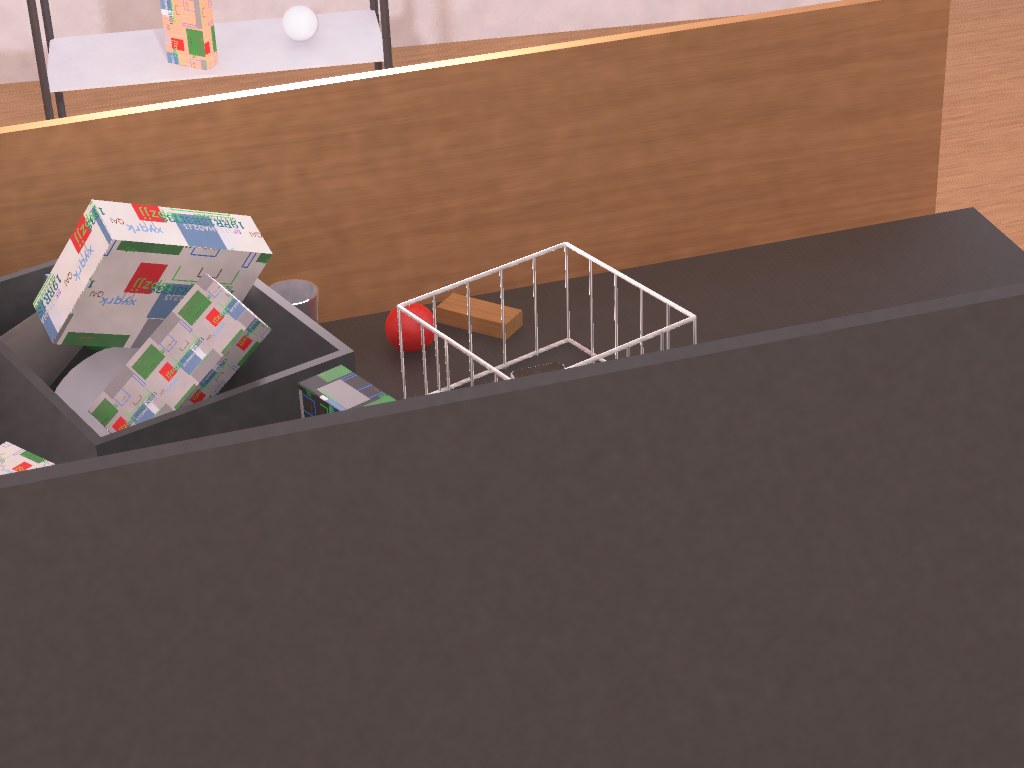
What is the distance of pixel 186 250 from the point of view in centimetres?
227.6

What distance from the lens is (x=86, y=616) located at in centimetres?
178.4

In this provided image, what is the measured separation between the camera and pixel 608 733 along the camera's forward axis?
2.022 metres

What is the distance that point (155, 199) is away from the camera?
2753 millimetres

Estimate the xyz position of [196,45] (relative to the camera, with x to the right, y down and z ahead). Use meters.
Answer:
(-0.609, -0.654, 4.112)

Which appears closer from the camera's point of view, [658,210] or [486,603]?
[486,603]

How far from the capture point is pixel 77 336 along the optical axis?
229.5 cm

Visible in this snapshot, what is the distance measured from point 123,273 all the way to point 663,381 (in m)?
0.691

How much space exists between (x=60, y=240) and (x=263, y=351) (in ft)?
1.497

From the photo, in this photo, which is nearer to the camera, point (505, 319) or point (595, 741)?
point (595, 741)

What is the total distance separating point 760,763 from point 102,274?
0.846 m

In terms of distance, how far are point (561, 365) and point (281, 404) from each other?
0.507 metres

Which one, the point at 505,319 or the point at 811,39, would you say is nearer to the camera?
the point at 505,319

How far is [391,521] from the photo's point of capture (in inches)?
72.00

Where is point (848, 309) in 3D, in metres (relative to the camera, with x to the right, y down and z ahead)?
(0.433, -0.096, 2.741)

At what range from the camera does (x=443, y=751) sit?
1.972 m

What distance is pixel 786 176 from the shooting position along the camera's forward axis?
3021 mm
